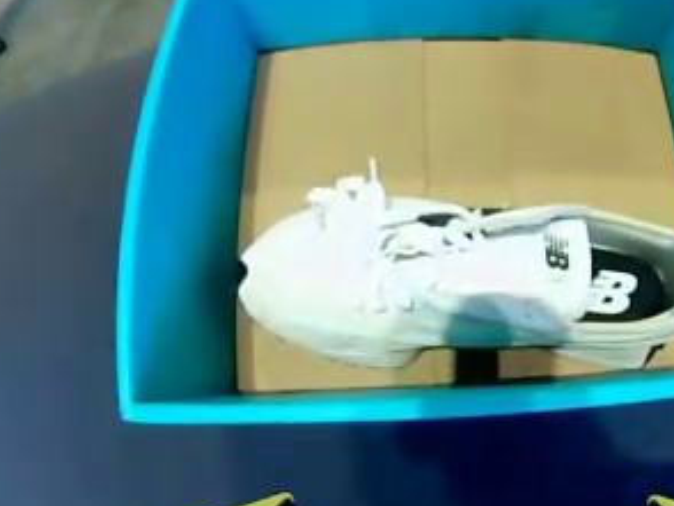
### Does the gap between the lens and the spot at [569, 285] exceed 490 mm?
Nope.

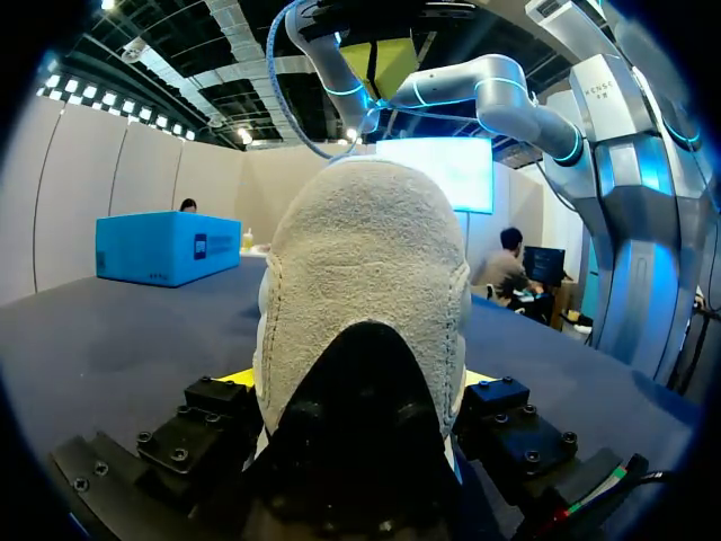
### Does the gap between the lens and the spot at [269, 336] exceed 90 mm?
Nope.

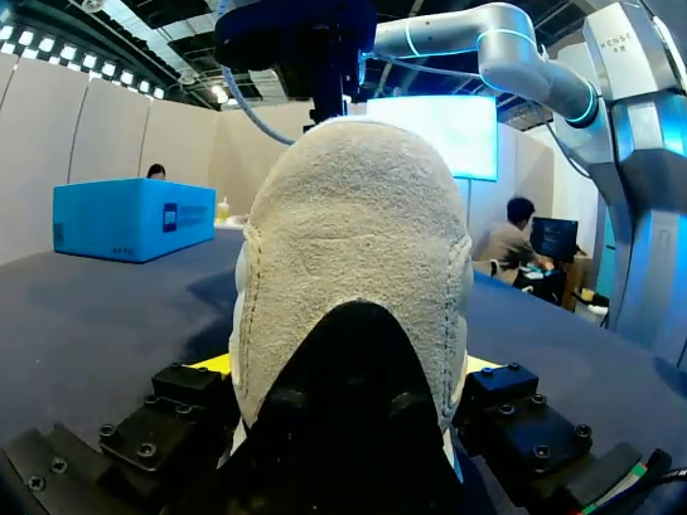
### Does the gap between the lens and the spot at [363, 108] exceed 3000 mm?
Nope.

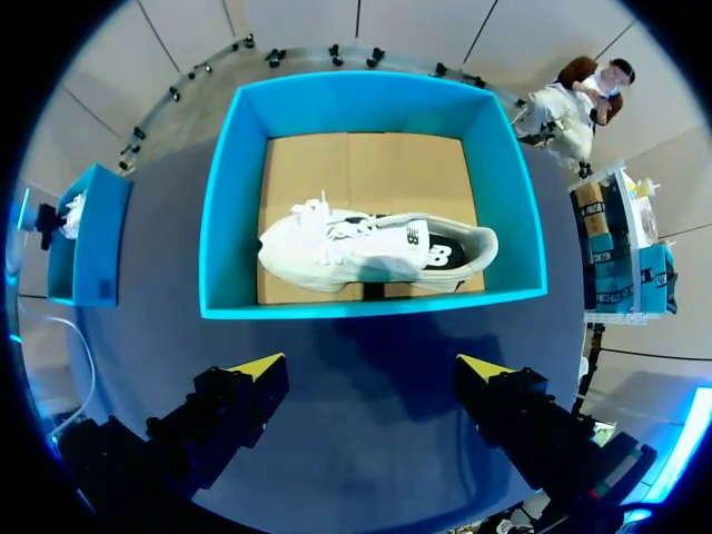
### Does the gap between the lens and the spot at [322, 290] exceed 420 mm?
Nope.

